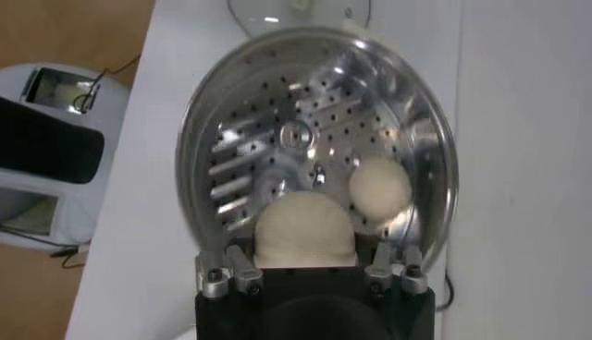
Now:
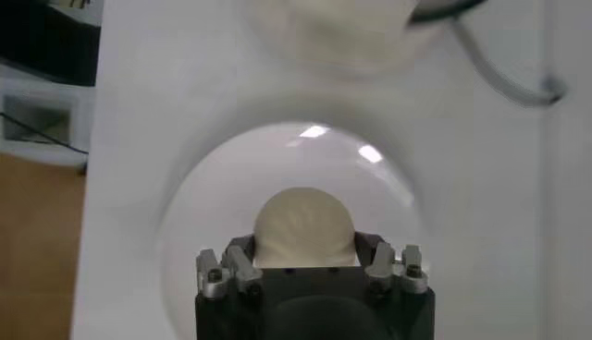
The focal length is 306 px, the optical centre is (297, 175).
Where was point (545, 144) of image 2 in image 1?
[445, 325]
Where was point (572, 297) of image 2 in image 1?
out of view
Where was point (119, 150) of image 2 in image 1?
[95, 324]
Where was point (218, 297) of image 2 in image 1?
on the gripper
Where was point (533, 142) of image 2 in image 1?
[435, 323]
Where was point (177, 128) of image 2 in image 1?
[146, 307]
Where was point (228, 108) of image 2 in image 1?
[191, 291]
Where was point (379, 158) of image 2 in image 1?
out of view
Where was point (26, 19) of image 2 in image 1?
[32, 134]
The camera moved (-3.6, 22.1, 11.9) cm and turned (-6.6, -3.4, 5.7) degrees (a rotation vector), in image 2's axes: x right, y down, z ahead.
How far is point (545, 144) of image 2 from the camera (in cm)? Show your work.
In image 1: (445, 325)
Lens distortion: small
Without the rotation = (445, 325) rotated by (6.6, 3.4, -5.7) degrees = (473, 272)
Shift in y = 272 − 144 = 128 px
Pixels from centre = 272 − 175 = 97 px
Depth = (focal length × move down − pixels from centre × move ahead) ÷ shift = (306 × 22.1 − 97 × 11.9) ÷ 128 = (6762.6 − 1154.3) ÷ 128 = 5608.3 ÷ 128 = 43.8 cm
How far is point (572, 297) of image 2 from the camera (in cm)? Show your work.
In image 1: out of view, so can't triangulate
Depth by eye ≈ 42.4 cm
